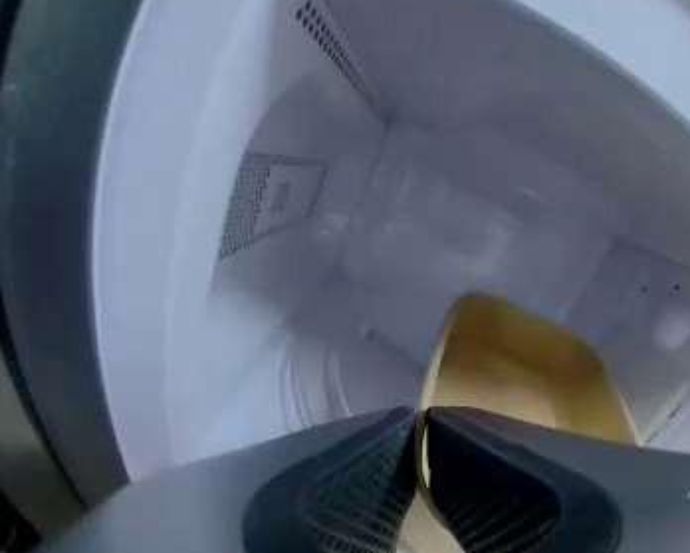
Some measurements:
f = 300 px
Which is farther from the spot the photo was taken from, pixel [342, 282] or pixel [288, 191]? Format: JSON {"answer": "pixel [342, 282]"}
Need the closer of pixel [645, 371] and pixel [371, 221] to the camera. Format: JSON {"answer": "pixel [645, 371]"}
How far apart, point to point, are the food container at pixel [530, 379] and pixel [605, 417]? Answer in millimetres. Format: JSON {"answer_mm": 52}
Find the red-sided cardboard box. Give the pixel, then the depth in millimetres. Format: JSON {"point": null, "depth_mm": null}
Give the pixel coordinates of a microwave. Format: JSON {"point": [375, 137]}
